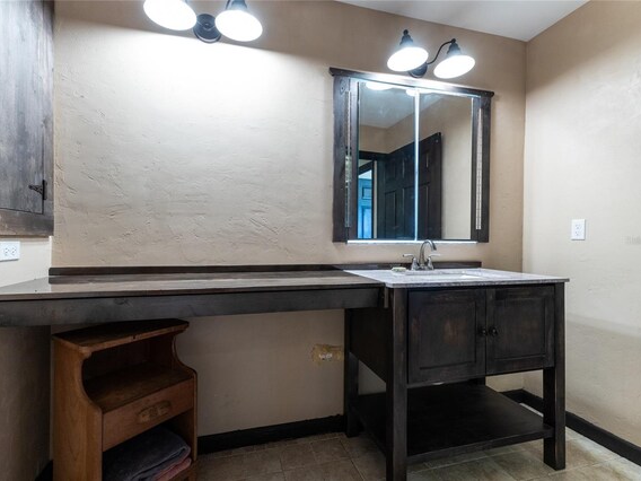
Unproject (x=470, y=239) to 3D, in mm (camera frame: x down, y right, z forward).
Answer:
(-3, 979, 2159)

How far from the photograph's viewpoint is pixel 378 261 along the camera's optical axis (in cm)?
195

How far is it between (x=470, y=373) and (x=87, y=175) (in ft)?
6.52

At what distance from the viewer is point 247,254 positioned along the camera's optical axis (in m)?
1.71

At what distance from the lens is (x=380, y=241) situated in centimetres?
196

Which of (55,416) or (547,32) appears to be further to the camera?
(547,32)

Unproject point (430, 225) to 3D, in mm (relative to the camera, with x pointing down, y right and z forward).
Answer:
(-97, 698, 2084)

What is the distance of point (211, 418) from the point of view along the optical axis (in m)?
1.66

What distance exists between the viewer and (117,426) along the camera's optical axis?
114cm

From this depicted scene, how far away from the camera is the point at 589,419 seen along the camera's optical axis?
1888mm

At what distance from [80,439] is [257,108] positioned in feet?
5.43

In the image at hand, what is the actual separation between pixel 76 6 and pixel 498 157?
8.33ft

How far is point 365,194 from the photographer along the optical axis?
6.32ft

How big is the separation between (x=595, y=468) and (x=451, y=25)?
257 centimetres

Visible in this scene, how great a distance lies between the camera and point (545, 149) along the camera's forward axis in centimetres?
214

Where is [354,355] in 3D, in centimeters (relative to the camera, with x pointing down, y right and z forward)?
(63, 18, 177)

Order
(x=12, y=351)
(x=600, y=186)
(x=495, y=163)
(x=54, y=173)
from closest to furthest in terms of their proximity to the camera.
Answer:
(x=12, y=351) → (x=54, y=173) → (x=600, y=186) → (x=495, y=163)

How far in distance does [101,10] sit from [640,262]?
115 inches

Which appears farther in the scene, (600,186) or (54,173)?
(600,186)

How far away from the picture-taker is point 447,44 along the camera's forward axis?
207 centimetres

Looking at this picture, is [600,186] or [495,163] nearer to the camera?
[600,186]

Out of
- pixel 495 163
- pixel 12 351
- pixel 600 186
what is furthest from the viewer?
pixel 495 163

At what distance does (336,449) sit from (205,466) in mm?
665
